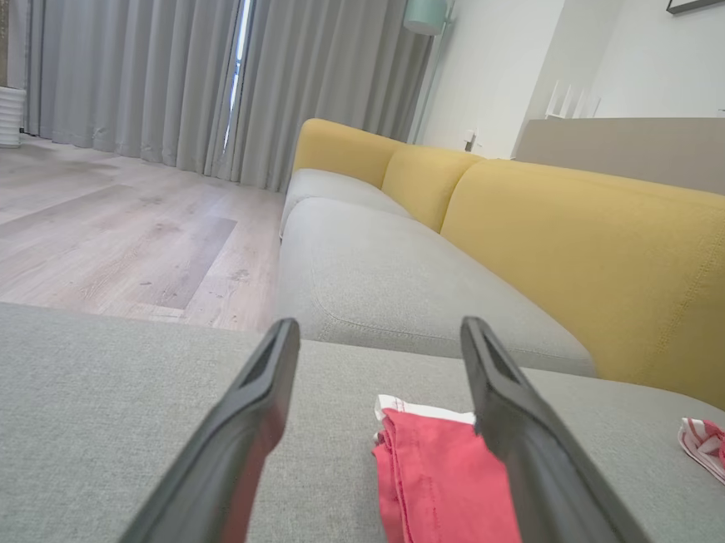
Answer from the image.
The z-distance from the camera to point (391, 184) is 2.58 m.
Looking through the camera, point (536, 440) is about 0.07 m away.
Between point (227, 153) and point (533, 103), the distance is 2.50 m.
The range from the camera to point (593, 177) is 1.02 m.
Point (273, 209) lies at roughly 2.84 m from the camera.
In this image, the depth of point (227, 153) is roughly 3.47 m.
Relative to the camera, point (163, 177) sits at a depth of 2.91 m.
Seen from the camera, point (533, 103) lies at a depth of 1.83 m.
